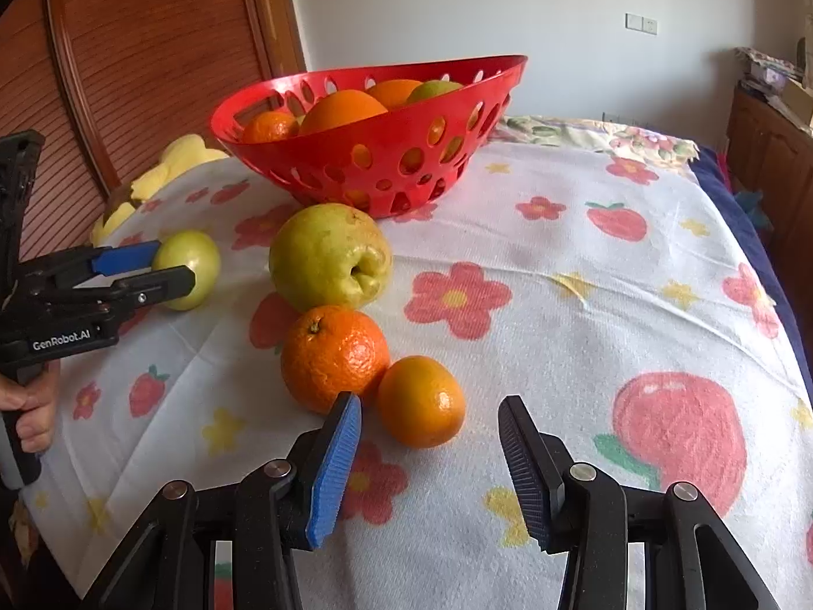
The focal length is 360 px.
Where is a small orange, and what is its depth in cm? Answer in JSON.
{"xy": [421, 401], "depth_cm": 12.2}
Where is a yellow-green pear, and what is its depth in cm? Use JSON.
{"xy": [329, 257], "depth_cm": 14.8}
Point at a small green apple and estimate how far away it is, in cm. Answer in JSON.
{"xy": [196, 257], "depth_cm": 19.4}
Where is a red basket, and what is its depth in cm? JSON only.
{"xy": [439, 97], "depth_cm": 15.5}
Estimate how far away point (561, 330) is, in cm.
17.1
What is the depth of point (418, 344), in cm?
17.4
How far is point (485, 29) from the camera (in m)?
1.464
